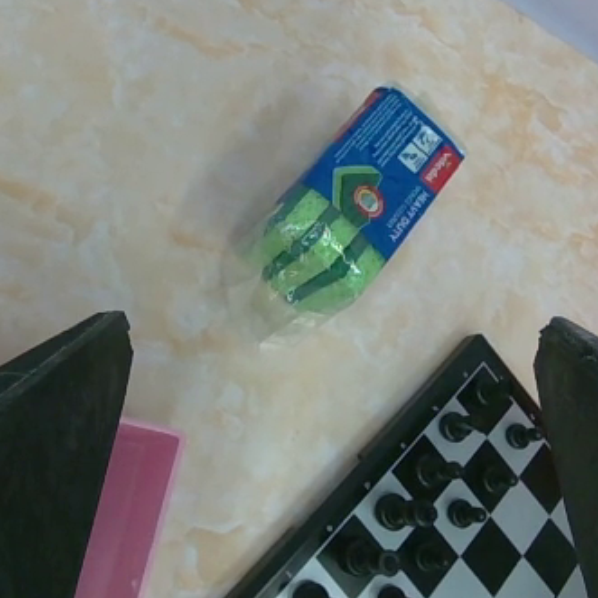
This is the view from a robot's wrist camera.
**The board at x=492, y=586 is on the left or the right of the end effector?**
right

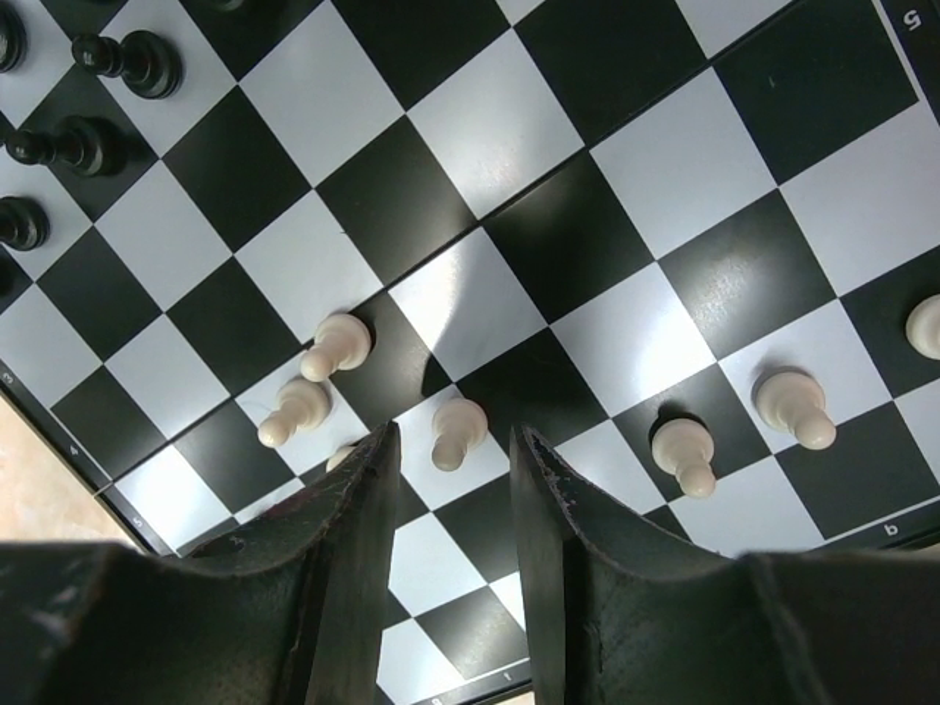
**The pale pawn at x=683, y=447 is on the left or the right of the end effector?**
right

